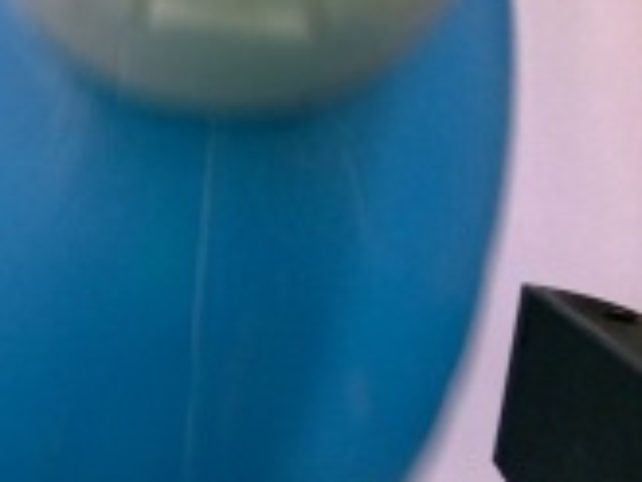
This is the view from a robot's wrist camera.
### Ranking the surface at (526, 476) and the surface at (530, 162) by distance from the camera, which comes out farther?
the surface at (530, 162)

### Checking: how far is the surface at (557, 397) from my camera right now?
4.6 in

### Can you measure the surface at (526, 476) to the surface at (557, 397)?
0.6 in

### Need depth of the surface at (624, 127) from the camera.
10.7 in

### What distance separates the surface at (612, 21) from the surface at (530, 162)?
2.1 in

